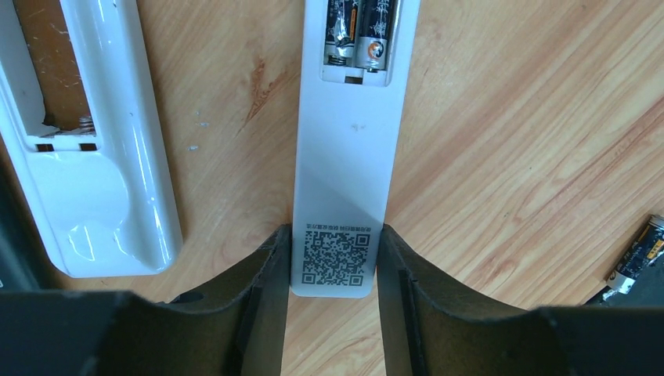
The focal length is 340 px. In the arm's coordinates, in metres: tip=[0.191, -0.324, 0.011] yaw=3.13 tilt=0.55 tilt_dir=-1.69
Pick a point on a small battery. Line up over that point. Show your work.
Small battery: at (644, 251)
Spot straight below the gripper: (334, 230)
Offset right in the image ≈ 0.154 m
Offset up in the image ≈ -0.015 m
Image right, in the arm's axes = (cos(yaw), sin(yaw)) = (cos(3.13), sin(3.13)) = (-1.000, 0.012)
Image up, in the arm's axes = (-sin(yaw), cos(yaw)) = (-0.012, -1.000)
Move = offset right · image right + offset up · image up = 0.154 · (-1.000, 0.012) + (-0.015) · (-0.012, -1.000) = (-0.154, 0.017) m
Target = tip + move = (0.191, -0.324) + (-0.154, 0.017) = (0.037, -0.307) m
Distance to move = √((-0.154)² + 0.017²) = 0.155 m
Lined up already (within 0.02 m)? 0.155 ≥ 0.02, so no
